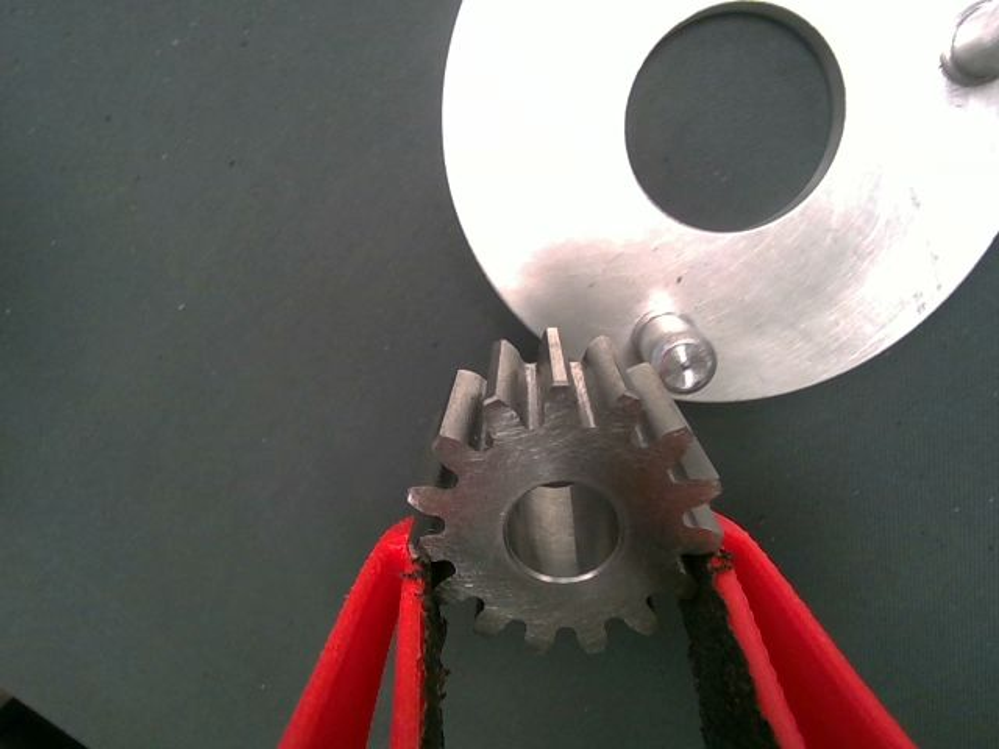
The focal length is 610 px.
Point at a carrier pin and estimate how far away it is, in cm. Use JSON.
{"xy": [673, 350], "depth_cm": 13.8}
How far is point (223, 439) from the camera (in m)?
0.179
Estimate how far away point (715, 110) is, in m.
0.143
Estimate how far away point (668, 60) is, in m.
0.141
